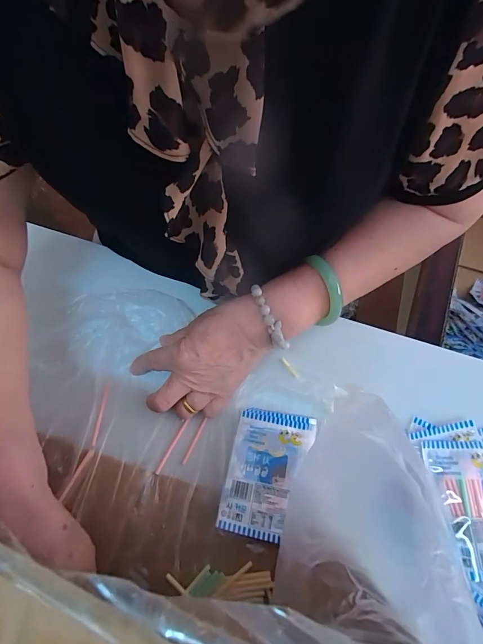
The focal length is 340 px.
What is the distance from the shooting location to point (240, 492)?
0.306m

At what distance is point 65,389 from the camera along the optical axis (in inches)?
13.66

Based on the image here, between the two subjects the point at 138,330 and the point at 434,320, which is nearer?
the point at 138,330

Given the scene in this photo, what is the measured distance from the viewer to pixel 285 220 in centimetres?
33.3

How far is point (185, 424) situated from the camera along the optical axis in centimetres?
34.6

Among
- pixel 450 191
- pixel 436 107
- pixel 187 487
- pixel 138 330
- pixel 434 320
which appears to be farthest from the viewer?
pixel 434 320

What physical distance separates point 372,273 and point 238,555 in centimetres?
28.0

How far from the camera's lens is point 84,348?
14.63 inches

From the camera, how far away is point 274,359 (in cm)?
36.8

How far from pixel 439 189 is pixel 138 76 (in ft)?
0.797

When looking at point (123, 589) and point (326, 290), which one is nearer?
point (123, 589)

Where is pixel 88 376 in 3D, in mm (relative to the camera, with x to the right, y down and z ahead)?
(-160, 57, 353)

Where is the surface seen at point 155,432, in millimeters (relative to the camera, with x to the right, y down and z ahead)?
(-88, 112, 343)

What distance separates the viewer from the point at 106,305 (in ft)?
1.250

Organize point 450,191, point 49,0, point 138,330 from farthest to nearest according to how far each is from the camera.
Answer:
point 138,330 > point 450,191 > point 49,0

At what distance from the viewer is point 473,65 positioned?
201mm

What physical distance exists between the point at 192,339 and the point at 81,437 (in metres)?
0.153

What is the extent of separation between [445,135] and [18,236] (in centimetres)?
36.3

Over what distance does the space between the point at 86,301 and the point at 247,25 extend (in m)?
0.306

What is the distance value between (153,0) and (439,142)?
0.203 m

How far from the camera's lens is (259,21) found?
15.6 centimetres

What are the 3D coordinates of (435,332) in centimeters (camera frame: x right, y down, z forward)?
(24.4, 1.3, 42.4)

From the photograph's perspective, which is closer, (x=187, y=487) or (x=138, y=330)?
(x=187, y=487)
